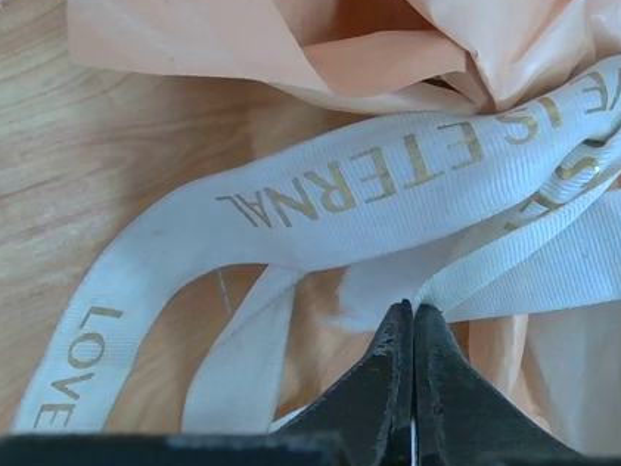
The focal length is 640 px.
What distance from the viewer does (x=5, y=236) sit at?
0.167m

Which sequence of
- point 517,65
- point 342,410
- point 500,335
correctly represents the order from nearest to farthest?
point 342,410, point 517,65, point 500,335

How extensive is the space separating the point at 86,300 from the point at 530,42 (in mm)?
122

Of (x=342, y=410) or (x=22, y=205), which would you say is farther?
(x=22, y=205)

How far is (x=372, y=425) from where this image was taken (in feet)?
0.264

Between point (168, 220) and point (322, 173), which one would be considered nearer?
point (322, 173)

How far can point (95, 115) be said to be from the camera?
0.542ft

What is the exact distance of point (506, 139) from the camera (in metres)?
0.115

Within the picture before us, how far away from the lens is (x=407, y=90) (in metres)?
0.117

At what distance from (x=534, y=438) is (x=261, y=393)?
0.116 m

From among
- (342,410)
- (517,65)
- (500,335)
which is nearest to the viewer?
(342,410)

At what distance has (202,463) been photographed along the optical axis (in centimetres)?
3.5

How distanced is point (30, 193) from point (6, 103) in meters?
0.021

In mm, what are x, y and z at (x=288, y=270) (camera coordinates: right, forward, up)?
(-5, 163, -9)

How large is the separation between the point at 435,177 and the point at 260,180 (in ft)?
0.123

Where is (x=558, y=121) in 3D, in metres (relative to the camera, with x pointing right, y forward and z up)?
(0.046, 0.114, 0.021)

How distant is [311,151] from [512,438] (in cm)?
7.4

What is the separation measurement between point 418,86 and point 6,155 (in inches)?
3.98

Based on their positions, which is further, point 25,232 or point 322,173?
point 25,232

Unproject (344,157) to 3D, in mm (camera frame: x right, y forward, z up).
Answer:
(7, 127, 15)

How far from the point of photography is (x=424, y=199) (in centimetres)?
12.4

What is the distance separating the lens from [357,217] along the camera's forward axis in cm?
13.1

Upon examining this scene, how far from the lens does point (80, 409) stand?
17.6 centimetres
